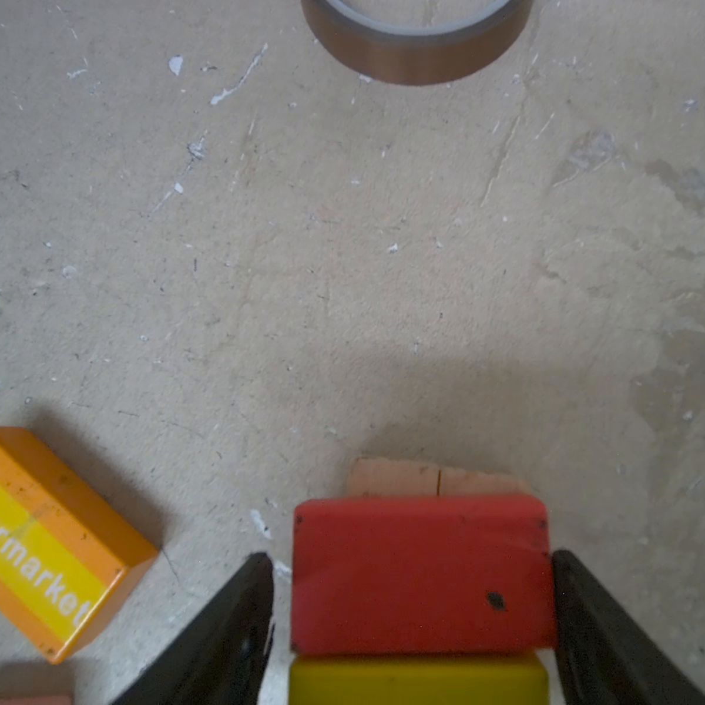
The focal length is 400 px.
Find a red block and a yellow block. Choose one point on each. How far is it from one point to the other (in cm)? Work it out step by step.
Red block: at (418, 574), depth ~ 9.0 cm
Yellow block: at (457, 679), depth ~ 8.5 cm
Gap in the image plane ~ 2.0 cm
Depth gap = 9.0 - 8.5 = 0.5 cm
Total distance = sqrt(gap in the image plane**2 + depth gap**2) = sqrt(2.0**2 + 0.5**2) = 2.1 cm
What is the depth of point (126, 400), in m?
0.127
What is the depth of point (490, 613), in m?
0.088
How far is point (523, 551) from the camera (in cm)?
9.0
